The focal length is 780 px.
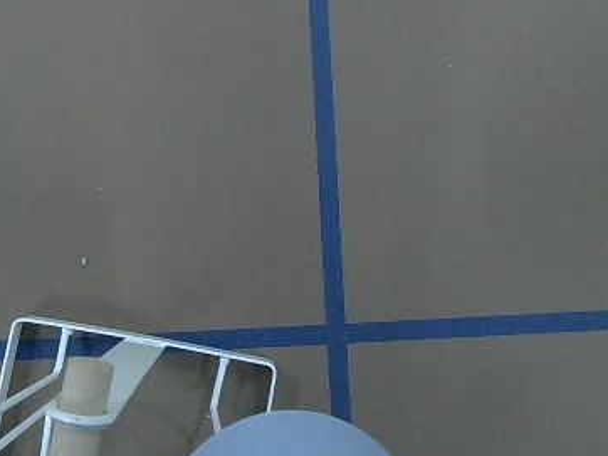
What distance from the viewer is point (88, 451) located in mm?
212

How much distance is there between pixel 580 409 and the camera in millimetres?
409

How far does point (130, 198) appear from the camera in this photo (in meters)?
0.396

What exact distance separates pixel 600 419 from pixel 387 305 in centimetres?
12.2

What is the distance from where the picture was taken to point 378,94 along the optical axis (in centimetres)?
40.5

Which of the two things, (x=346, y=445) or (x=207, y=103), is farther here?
(x=207, y=103)

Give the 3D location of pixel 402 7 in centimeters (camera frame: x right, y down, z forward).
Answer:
(5.2, -11.6, 40.7)

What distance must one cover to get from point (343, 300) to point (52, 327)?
0.147 meters

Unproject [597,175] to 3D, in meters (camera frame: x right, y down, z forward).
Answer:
(0.152, -0.028, 0.412)

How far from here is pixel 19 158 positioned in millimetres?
392

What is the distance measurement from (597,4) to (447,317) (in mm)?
184

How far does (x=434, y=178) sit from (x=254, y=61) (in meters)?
0.111

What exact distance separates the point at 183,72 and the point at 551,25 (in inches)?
7.68

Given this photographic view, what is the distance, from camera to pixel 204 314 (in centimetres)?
39.7

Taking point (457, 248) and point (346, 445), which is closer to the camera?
point (346, 445)

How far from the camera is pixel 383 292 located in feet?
1.325

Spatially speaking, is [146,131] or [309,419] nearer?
[309,419]

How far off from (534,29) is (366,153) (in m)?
0.111

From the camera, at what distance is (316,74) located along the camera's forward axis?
0.403 meters

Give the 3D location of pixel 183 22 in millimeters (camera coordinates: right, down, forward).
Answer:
(-63, -107, 399)

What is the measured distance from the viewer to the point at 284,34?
1.320ft
